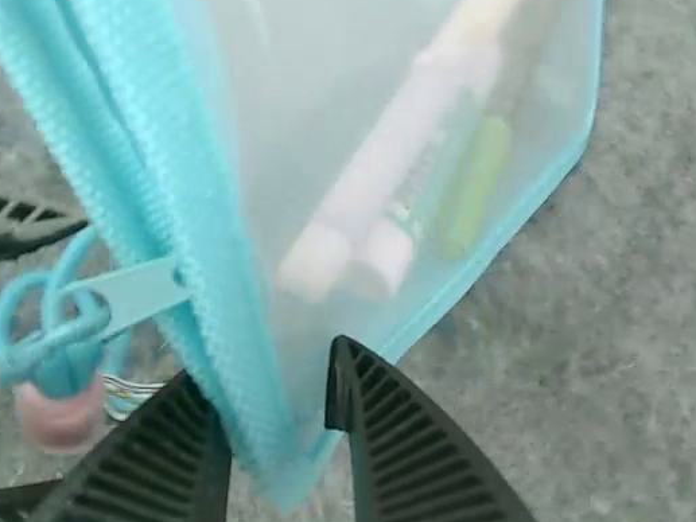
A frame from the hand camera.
depth of the surface at (78,109)
[A] 4.4 centimetres
[B] 8.4 centimetres
[C] 29.6 centimetres
[D] 15.8 centimetres
B
With the surface at (117,230) as zero, what's the depth of the surface at (619,210)?
[A] 24.5 centimetres
[B] 63.5 centimetres
[C] 39.5 centimetres
[D] 15.3 centimetres
D
In the actual world, the surface at (117,230) is how far from the surface at (10,448)?
[A] 10.0 centimetres
[B] 16.2 centimetres
B
